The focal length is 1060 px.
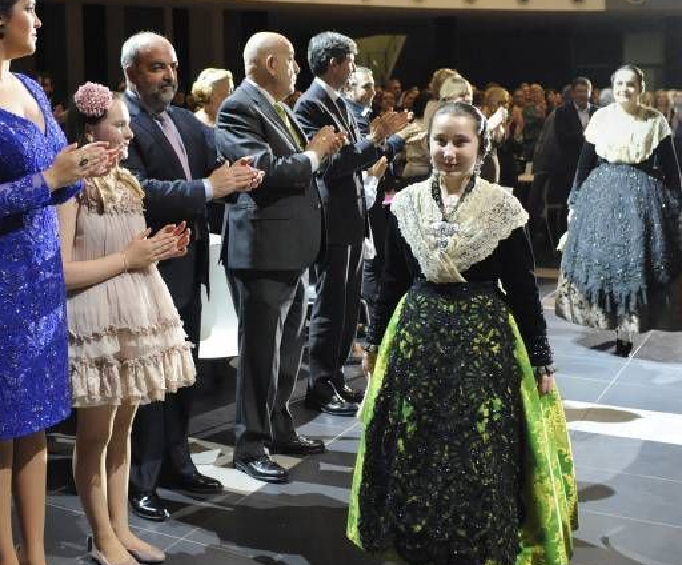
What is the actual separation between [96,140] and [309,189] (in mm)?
1092

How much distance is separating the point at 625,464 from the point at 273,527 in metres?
1.39

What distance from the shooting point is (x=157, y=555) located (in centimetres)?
306

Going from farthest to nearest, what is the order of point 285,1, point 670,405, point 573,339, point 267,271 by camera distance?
point 285,1, point 573,339, point 670,405, point 267,271

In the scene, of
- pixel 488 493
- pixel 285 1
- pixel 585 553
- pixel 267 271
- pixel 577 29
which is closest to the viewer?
pixel 488 493

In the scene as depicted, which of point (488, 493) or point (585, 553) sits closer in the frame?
point (488, 493)

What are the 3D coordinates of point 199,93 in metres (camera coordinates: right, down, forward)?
(-0.69, -0.92, 5.15)

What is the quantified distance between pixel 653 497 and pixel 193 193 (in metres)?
1.84

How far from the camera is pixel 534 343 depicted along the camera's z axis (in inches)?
108

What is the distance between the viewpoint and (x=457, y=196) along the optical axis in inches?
109

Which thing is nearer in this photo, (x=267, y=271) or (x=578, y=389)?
(x=267, y=271)

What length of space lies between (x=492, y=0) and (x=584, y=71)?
5.26m

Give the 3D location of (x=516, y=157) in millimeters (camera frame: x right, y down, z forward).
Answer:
(1510, -1074, 9179)

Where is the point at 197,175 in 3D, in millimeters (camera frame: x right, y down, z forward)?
(-468, -350, 3452)

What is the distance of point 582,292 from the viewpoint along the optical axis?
5387 mm

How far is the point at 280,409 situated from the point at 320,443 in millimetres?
210

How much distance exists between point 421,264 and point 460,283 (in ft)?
0.36

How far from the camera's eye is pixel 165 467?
3674mm

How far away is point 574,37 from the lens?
75.6 feet

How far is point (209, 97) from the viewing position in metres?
5.12

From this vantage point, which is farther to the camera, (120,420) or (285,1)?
(285,1)

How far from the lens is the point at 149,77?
3235mm

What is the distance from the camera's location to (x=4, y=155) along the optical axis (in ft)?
8.05
